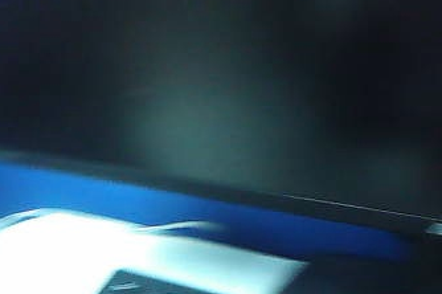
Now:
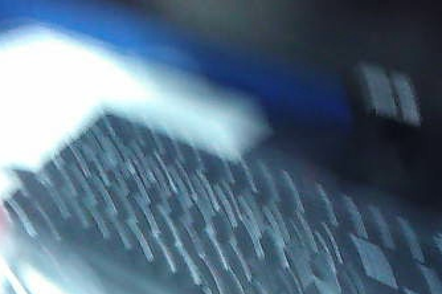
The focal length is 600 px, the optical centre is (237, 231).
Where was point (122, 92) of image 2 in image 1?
[143, 256]
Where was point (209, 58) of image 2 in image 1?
[232, 209]
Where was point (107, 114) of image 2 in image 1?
[139, 285]
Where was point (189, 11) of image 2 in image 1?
[236, 167]
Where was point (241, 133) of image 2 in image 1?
[283, 282]
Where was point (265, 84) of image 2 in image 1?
[296, 227]
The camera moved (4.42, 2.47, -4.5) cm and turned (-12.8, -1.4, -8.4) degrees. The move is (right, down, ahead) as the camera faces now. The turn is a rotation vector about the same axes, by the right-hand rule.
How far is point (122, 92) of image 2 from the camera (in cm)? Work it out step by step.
Match in image 1: (143, 256)
Lens distortion: small
Corrected for the turn = (143, 256) rotated by (12.8, 1.4, 8.4) degrees = (164, 108)
Shift in x = 164 - 122 = 42 px
Pixels from centre = 164 - 237 = -73 px
Depth = (focal length · move right - pixels from centre · move ahead) / shift = (600 · 4.42 - (-73) · (-4.5)) / 42 = (2652 - 328.5) / 42 = 2323.5 / 42 = 55.3 cm
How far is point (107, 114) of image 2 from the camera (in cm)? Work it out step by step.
Match in image 1: (139, 285)
Lens distortion: small
Corrected for the turn = (139, 285) rotated by (12.8, 1.4, 8.4) degrees = (156, 137)
Shift in x = 156 - 107 = 49 px
Pixels from centre = 156 - 237 = -81 px
Depth = (focal length · move right - pixels from centre · move ahead) / shift = (600 · 4.42 - (-81) · (-4.5)) / 49 = (2652 - 364.5) / 49 = 2287.5 / 49 = 46.7 cm
